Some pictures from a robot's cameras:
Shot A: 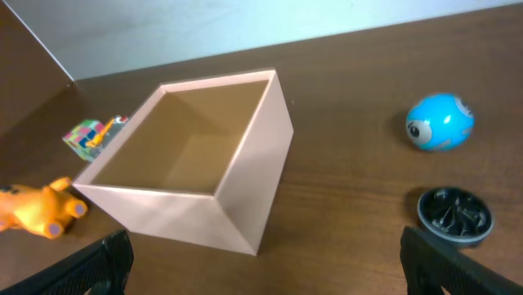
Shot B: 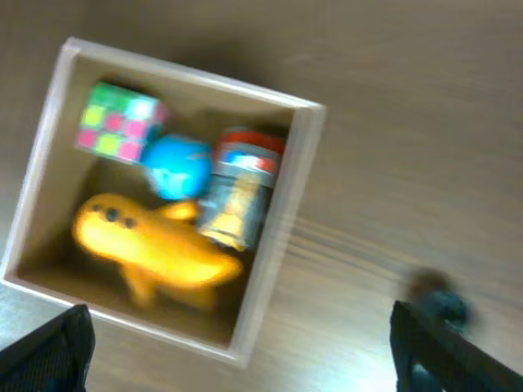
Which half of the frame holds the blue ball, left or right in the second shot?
Left
